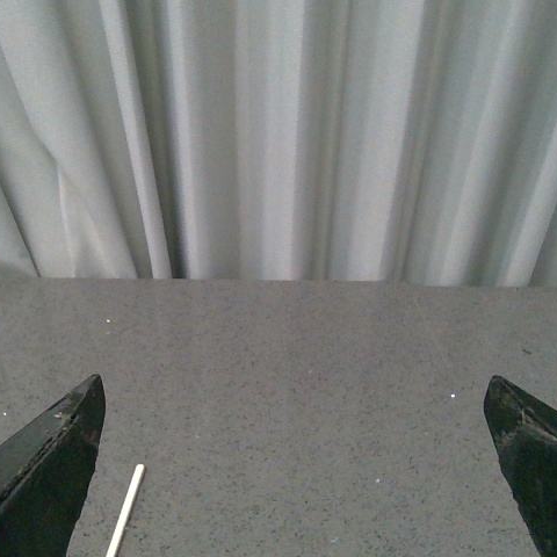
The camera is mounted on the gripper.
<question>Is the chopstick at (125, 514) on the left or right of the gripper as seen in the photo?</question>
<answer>I'd say left.</answer>
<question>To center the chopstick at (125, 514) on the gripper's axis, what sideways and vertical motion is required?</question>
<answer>It's 4.2 in to the left and 10.9 in down in the gripper's frame.</answer>
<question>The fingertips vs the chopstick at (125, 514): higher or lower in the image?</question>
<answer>In the image, the fingertips appear higher than the chopstick at (125, 514).</answer>
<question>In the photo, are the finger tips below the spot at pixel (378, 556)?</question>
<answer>No.</answer>
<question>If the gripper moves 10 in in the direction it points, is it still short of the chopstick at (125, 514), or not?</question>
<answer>no</answer>
